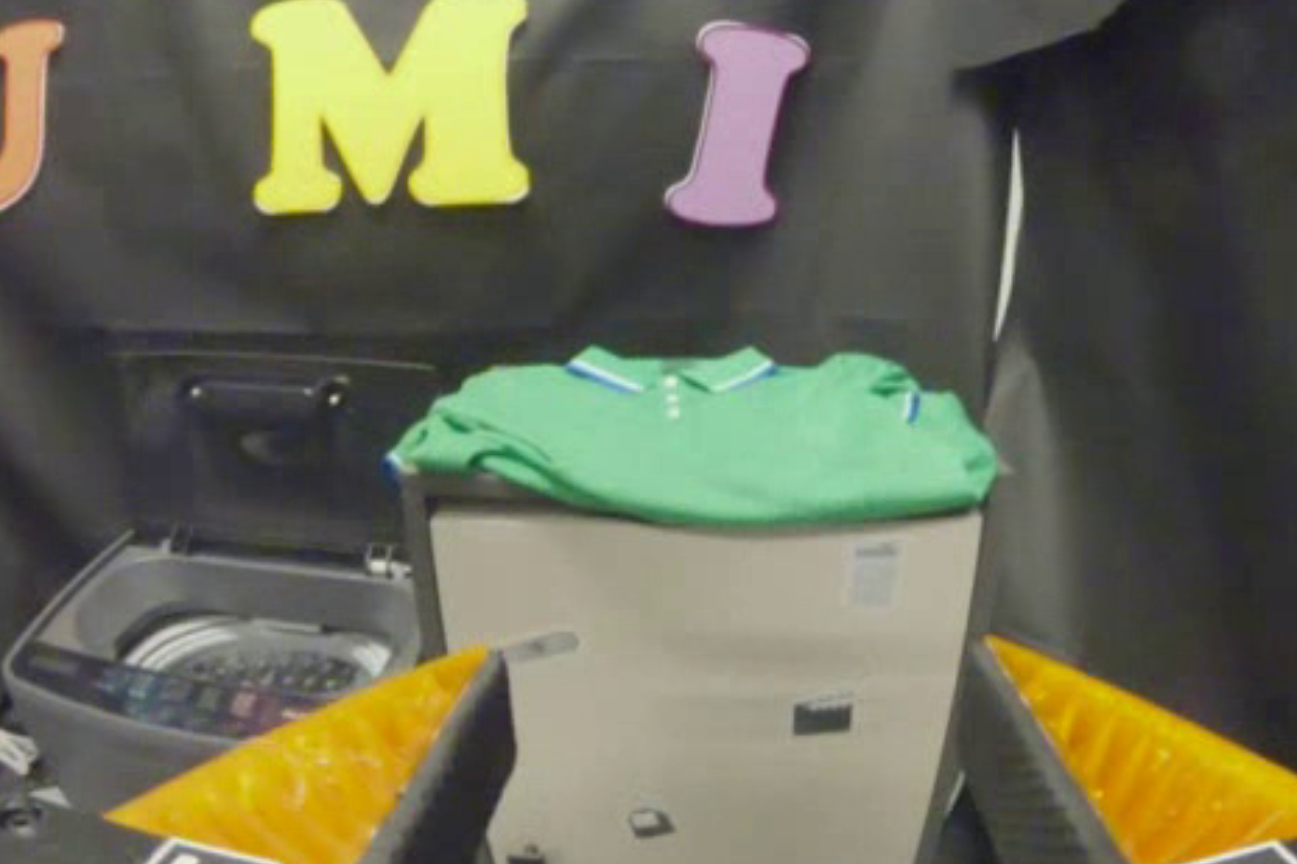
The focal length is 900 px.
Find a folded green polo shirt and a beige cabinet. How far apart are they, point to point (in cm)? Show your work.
Folded green polo shirt: pixel (700, 440), depth ≈ 61.3 cm
Beige cabinet: pixel (716, 775), depth ≈ 56.3 cm
Gap in the image plane ≈ 28.0 cm
Depth gap = 61.3 - 56.3 = 5.0 cm
Straight-line distance = √(gap in the image plane² + depth gap²) = √(28.0² + 5.0²) = 28.4 cm
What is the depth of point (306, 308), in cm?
107.8
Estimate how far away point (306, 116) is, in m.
1.030
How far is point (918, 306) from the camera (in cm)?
116.7
